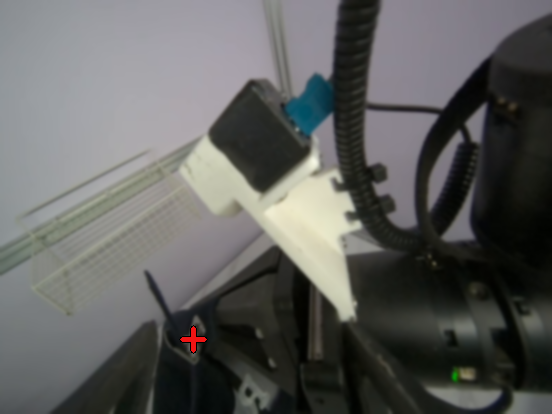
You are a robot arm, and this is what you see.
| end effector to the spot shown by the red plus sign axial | 2.5 centimetres |
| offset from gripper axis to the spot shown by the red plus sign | left 3.5 centimetres and down 3.9 centimetres |
